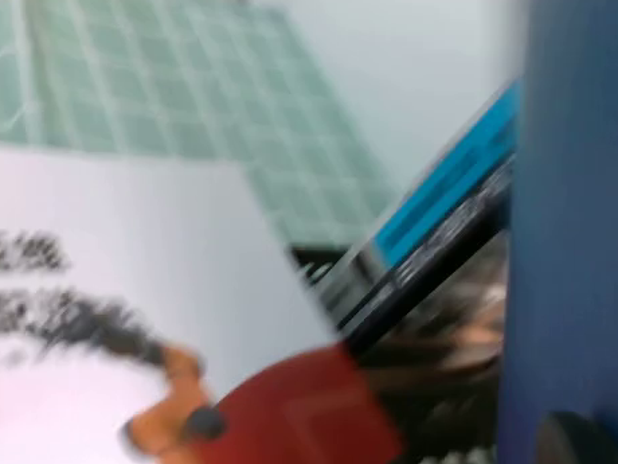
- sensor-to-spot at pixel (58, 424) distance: 253 millimetres
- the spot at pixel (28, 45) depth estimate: 548 millimetres
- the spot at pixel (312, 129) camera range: 692 millimetres
